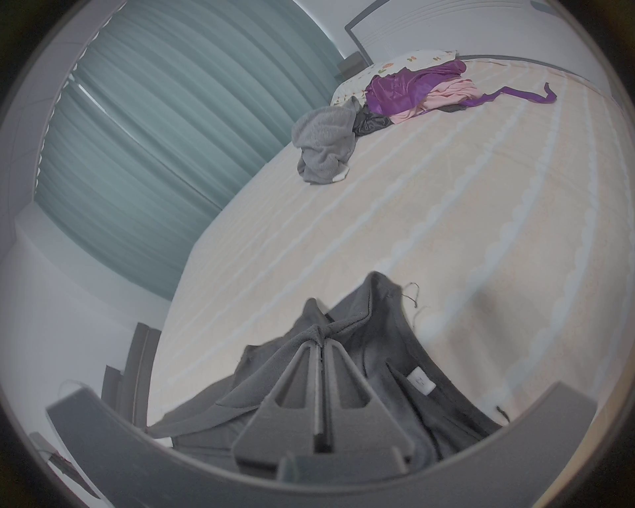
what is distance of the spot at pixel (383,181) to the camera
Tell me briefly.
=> Roughly 24.1cm.
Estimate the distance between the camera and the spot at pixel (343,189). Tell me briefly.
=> Roughly 29.4cm from the viewpoint.
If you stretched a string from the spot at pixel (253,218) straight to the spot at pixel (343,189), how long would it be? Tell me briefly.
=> Roughly 34.3cm in a straight line.
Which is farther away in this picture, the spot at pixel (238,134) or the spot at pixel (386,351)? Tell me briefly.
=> Probably the spot at pixel (238,134).
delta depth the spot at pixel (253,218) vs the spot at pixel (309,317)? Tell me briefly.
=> Approximately 34.7cm.
